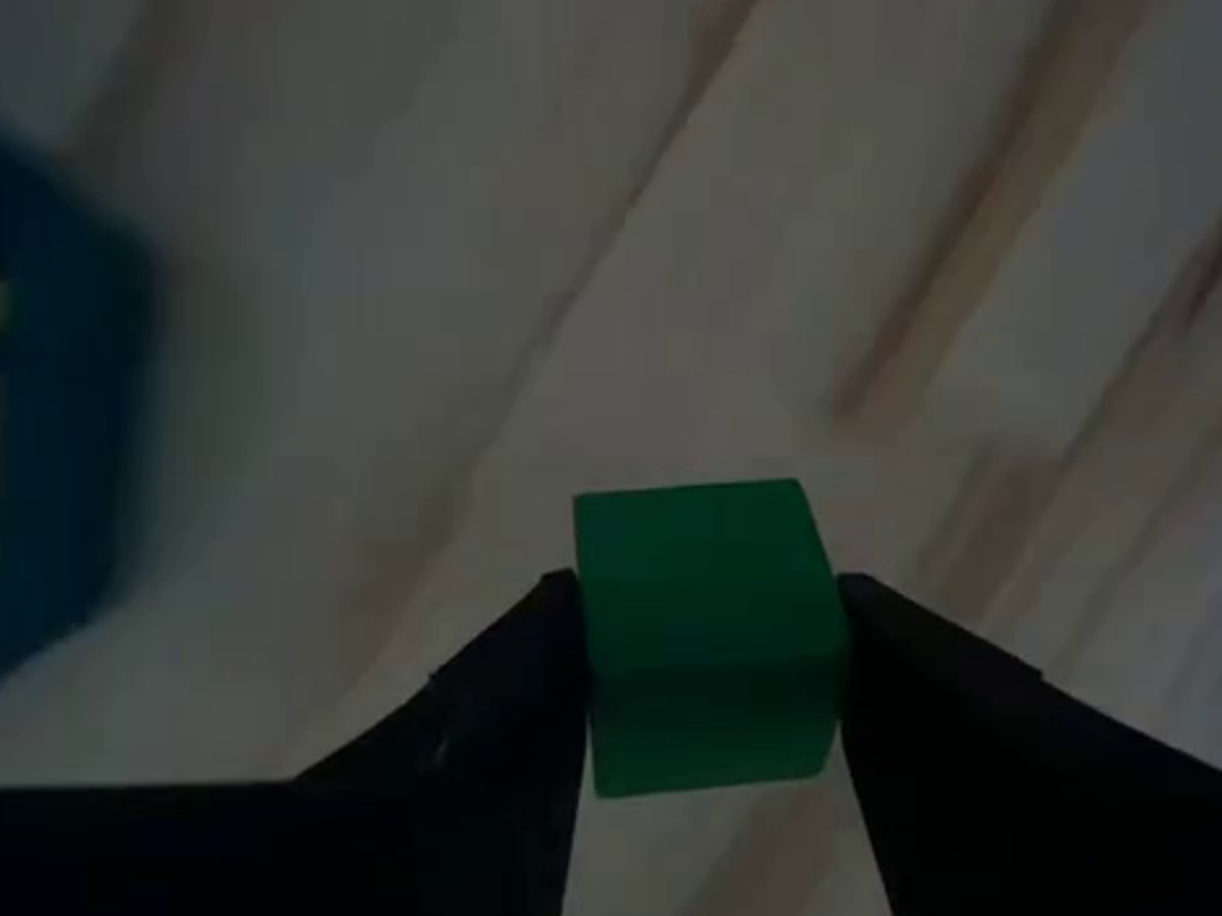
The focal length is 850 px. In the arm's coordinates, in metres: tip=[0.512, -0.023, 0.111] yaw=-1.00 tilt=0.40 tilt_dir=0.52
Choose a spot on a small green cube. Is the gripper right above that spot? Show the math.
Small green cube: pixel (699, 631)
Spot straight below the gripper: (713, 613)
Gap right in the picture: about -0.004 m
Gap up in the picture: about 0.000 m
Picture right, in the arm's axes = (cos(yaw), sin(yaw)) = (cos(-1.00), sin(-1.00)) = (0.540, -0.841)
Picture up, in the arm's axes = (-sin(yaw), cos(yaw)) = (0.841, 0.540)
Move = gap right * picture right + gap up * picture up = -0.004 * (0.540, -0.841) + 0.000 * (0.841, 0.540) = (-0.002, 0.003) m
Target = tip + move = (0.512, -0.023) + (-0.002, 0.003) = (0.510, -0.020) m
Length of the move = sqrt((-0.002)^2 + 0.003^2) = 0.004 m
Lined up (within 0.02 m)? 0.004 < 0.02, so yes
